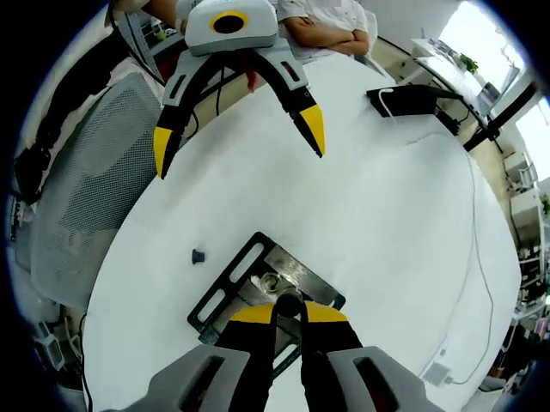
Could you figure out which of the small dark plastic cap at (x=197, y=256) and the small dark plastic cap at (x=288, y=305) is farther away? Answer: small dark plastic cap at (x=197, y=256)
